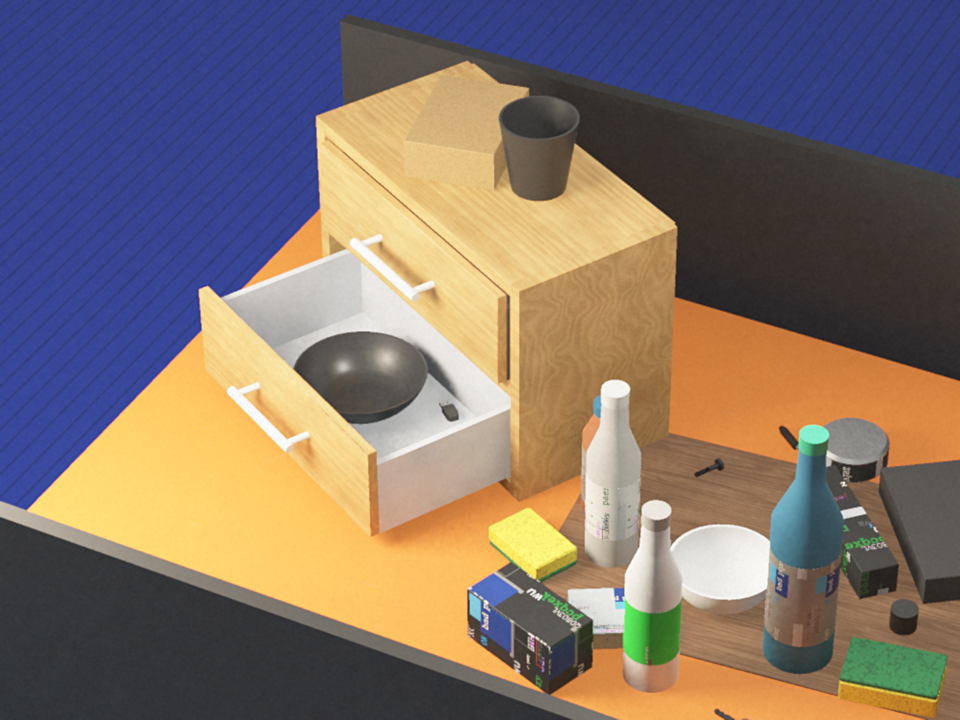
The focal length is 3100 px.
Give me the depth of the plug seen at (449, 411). Roughly 3.64 meters
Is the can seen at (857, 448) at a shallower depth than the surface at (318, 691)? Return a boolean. False
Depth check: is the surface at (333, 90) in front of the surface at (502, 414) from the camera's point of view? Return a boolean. False
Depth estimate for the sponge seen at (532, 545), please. Roughly 3.46 meters
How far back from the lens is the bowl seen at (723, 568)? Roughly 3.45 meters
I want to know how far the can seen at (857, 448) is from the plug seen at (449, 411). Roughly 0.48 meters
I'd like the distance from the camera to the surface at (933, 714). Roughly 3.27 meters
